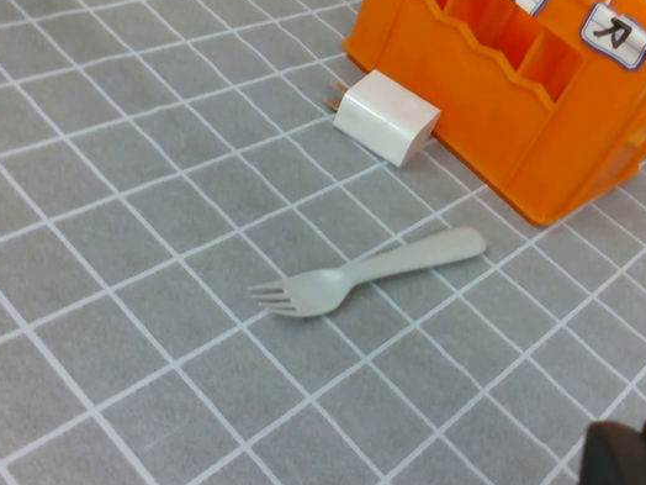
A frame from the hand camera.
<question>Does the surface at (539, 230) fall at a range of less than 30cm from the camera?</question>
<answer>no</answer>
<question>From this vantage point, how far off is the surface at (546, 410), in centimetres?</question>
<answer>I'd estimate 35.1cm.</answer>
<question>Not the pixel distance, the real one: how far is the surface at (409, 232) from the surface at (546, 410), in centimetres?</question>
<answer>11.9cm</answer>
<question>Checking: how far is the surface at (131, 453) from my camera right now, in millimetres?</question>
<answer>279mm, roughly.</answer>
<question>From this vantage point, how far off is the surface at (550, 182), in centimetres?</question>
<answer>43.1cm or so.</answer>
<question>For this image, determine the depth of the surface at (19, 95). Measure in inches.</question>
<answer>About 15.4in from the camera.</answer>
